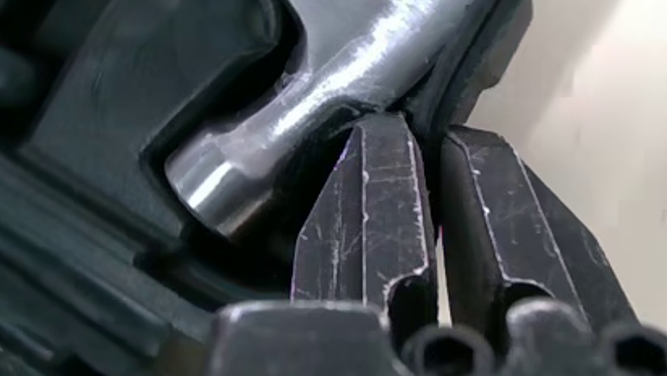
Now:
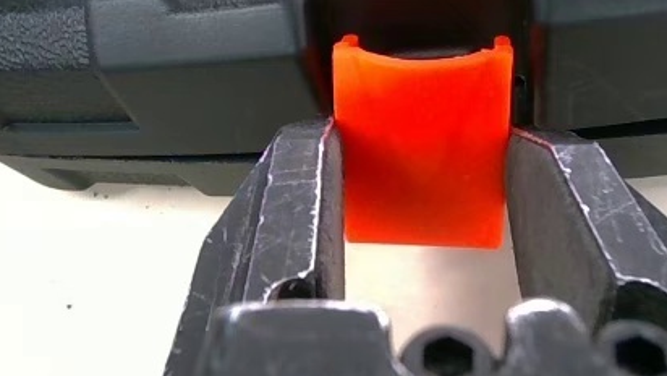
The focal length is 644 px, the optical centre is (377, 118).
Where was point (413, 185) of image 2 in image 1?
out of view
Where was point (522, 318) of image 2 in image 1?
on the gripper
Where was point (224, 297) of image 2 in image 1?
on the gripper
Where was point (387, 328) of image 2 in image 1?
on the gripper
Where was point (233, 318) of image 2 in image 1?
on the gripper
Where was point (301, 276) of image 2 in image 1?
on the gripper
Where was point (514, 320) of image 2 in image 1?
on the gripper
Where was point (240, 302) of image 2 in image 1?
on the gripper
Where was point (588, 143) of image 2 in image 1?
on the gripper
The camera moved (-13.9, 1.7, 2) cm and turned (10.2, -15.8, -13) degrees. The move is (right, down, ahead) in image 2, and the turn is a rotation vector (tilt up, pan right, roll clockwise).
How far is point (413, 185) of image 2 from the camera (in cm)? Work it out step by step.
Same point in image 1: out of view, so can't triangulate
Depth ~ 10.8 cm
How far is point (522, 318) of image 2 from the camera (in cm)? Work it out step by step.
Same point in image 1: it moves with the camera, so can't triangulate
Depth ~ 6.0 cm
